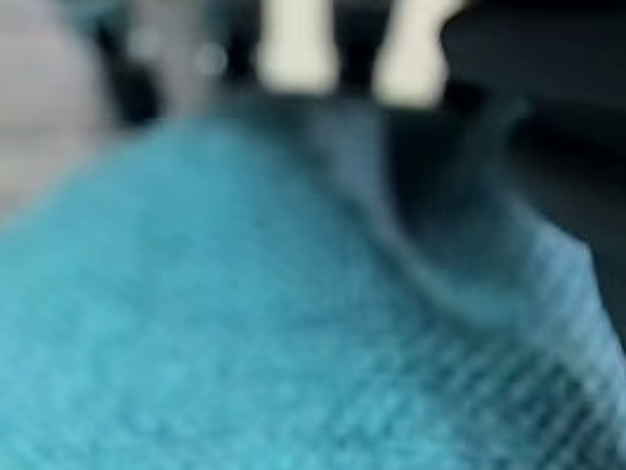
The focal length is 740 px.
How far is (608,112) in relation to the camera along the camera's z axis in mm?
62

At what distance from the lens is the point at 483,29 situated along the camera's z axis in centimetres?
6.4

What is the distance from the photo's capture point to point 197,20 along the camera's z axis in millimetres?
155

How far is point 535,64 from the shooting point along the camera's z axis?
0.061 m

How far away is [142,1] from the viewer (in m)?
0.149

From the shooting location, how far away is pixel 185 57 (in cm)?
16.1

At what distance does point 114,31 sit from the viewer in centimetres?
15.6

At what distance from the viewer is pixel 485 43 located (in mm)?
64

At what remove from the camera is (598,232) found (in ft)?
0.209
